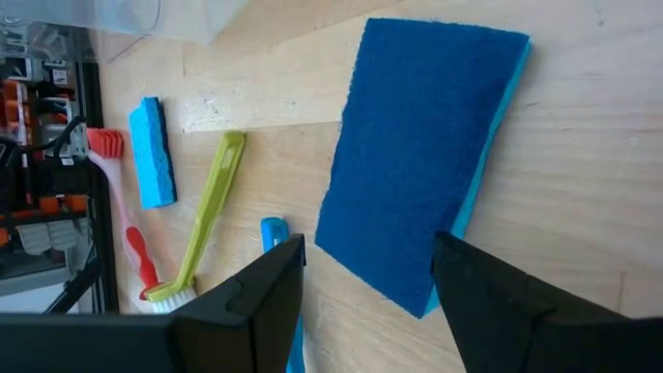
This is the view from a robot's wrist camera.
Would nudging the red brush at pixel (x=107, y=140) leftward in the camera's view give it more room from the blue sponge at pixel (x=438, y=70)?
Yes
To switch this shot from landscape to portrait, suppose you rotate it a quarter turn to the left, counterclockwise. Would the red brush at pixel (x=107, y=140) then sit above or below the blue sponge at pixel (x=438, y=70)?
Below
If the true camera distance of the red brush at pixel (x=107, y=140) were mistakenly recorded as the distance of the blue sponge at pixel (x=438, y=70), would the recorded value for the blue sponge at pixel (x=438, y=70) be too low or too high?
Too high
